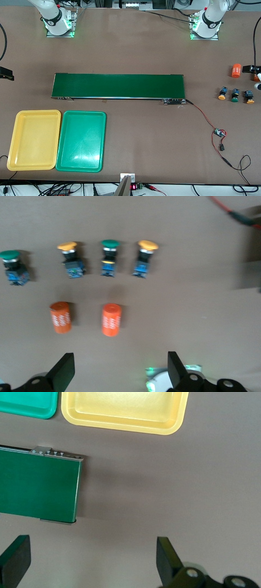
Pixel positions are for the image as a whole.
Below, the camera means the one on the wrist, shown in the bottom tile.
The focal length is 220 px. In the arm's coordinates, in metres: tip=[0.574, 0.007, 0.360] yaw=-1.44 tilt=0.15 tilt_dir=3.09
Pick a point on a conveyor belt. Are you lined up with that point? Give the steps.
Conveyor belt: at (3, 480)
Spot straight below the gripper: (107, 449)
Error right in the image ~ -0.227 m
Error up in the image ~ -0.053 m
Image right, in the arm's axes = (cos(yaw), sin(yaw)) = (cos(-1.44), sin(-1.44)) = (0.130, -0.991)
Image up, in the arm's axes = (-sin(yaw), cos(yaw)) = (0.991, 0.130)
Move = error right * image right + error up * image up = -0.227 * (0.130, -0.991) + (-0.053) * (0.991, 0.130) = (-0.082, 0.218) m
New position = tip + move = (0.574, 0.007) + (-0.082, 0.218) = (0.492, 0.225) m
Distance to move = sqrt((-0.082)**2 + 0.218**2) = 0.233 m
Lined up (within 0.02 m)? 0.233 >= 0.02, so no
